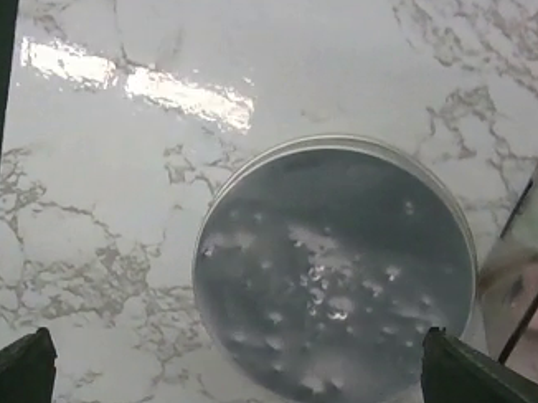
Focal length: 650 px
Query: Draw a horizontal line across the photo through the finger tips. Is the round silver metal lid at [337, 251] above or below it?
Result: above
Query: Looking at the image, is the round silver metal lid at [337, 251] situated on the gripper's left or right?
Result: right
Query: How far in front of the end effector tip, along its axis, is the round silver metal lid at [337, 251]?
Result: about 0.047 m
